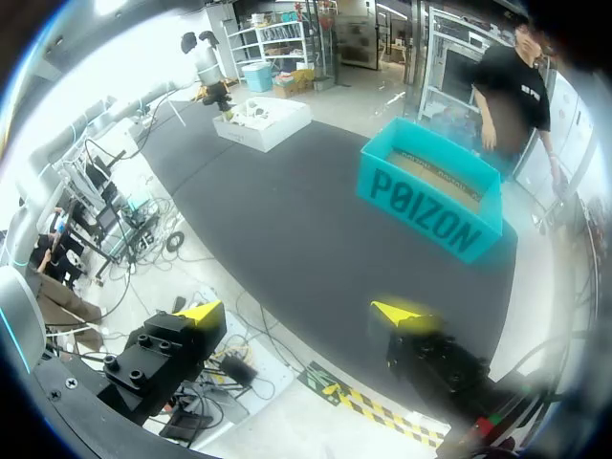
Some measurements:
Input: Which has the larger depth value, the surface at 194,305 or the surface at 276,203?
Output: The surface at 194,305 is the more distant one.
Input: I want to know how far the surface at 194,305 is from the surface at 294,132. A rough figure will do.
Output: It's about 113 cm.
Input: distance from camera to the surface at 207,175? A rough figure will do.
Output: Roughly 72 cm from the viewpoint.
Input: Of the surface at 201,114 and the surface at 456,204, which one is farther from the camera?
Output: It would be the surface at 201,114.
